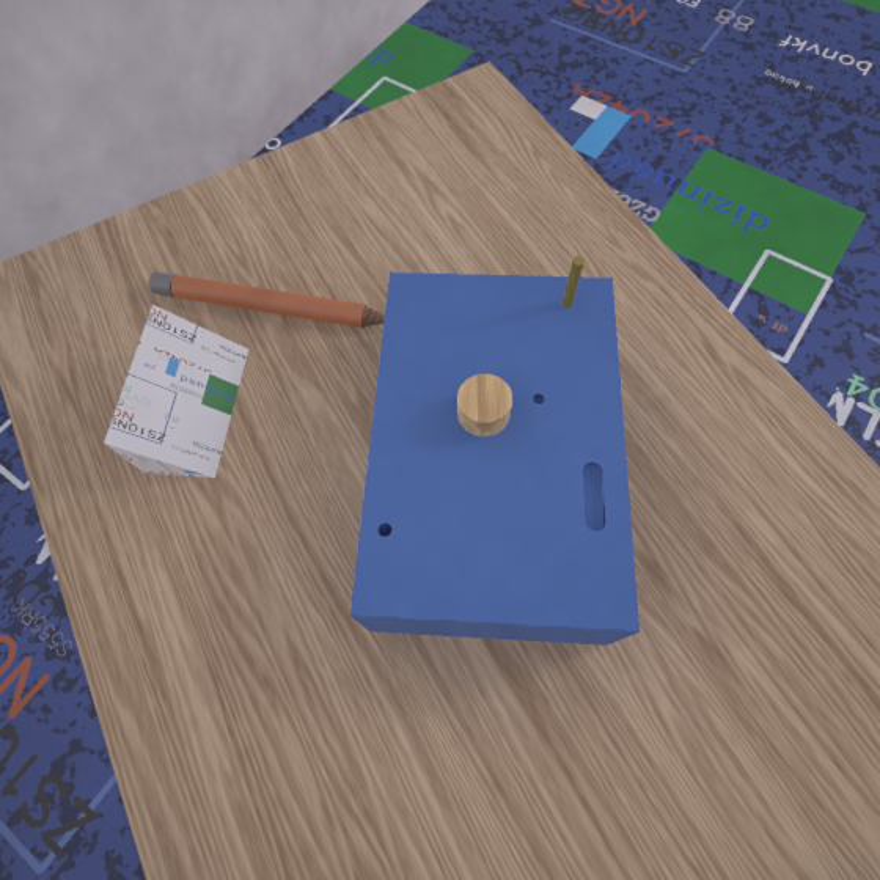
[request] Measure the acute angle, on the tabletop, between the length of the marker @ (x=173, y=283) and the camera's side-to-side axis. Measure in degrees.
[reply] about 12 deg
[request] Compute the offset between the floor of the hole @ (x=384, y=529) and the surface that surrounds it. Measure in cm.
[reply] about 0.8 centimeters
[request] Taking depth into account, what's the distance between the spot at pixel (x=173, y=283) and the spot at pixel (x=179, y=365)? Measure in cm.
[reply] about 6.6 centimeters
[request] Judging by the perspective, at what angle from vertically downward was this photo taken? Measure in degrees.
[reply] about 24 deg
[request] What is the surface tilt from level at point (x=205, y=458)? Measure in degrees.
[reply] about 45 deg
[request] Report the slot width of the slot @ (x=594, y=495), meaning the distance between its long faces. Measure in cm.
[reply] about 0.8 centimeters
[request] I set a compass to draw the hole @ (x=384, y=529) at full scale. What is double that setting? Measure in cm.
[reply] about 0.6 centimeters
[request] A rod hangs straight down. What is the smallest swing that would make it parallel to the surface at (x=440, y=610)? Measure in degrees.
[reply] about 89 deg
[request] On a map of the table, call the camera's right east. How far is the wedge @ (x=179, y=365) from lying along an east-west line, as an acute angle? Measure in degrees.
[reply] about 85 deg
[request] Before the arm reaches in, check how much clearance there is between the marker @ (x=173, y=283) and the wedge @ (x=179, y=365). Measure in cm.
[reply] about 2.4 centimeters
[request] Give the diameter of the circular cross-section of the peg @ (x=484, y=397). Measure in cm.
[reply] about 2.3 centimeters
